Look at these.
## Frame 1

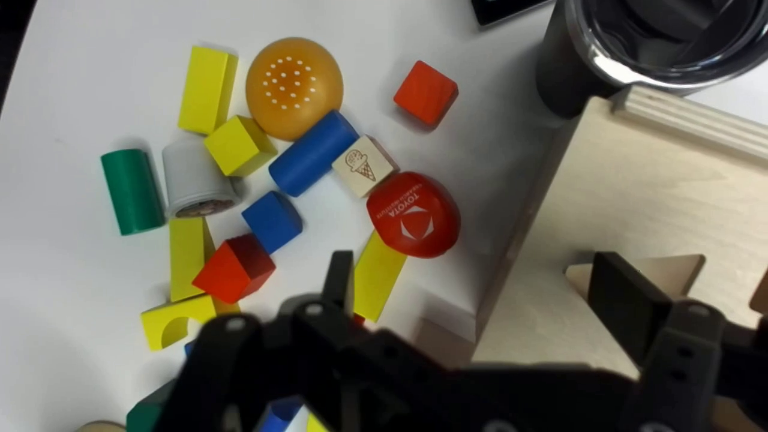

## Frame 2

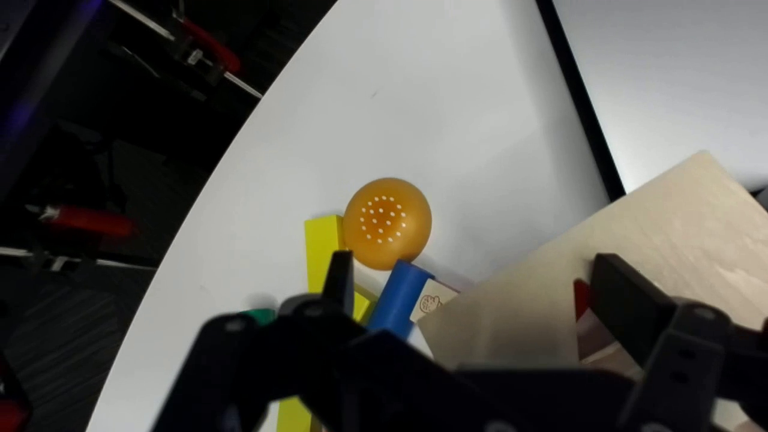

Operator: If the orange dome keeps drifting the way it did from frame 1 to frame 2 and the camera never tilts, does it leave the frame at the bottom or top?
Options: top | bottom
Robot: bottom
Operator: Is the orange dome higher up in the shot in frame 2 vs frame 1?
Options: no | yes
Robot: no
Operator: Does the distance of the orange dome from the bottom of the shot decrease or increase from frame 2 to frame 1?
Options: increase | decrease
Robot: increase
